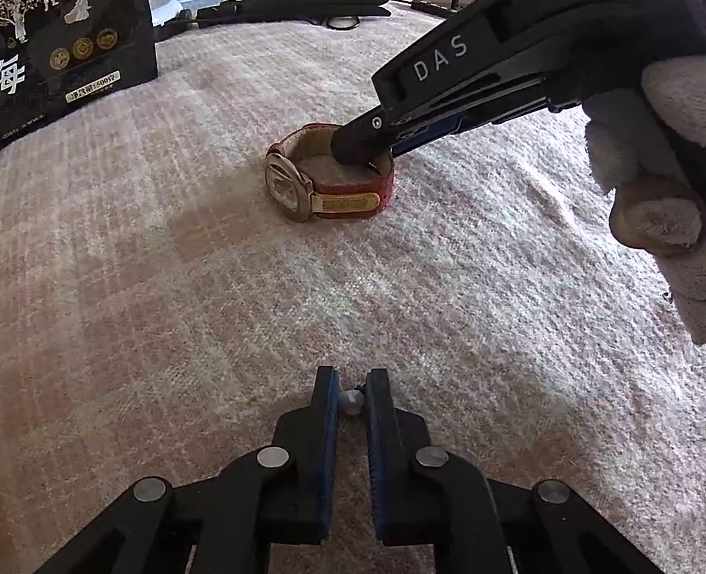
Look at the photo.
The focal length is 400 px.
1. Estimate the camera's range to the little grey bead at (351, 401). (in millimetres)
The little grey bead at (351, 401) sits 120 millimetres from the camera.
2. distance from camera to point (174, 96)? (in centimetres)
From the viewpoint of this photo, point (174, 96) is 23.6 centimetres away.
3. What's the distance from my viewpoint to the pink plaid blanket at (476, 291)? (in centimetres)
The depth of the pink plaid blanket at (476, 291) is 15.5 centimetres.
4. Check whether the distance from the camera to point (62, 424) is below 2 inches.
No.
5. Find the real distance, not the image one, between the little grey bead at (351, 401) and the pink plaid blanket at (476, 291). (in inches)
A straight line from the little grey bead at (351, 401) to the pink plaid blanket at (476, 291) would be 2.7 inches long.
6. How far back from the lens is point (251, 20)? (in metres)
Point (251, 20) lies at roughly 0.345 metres from the camera.
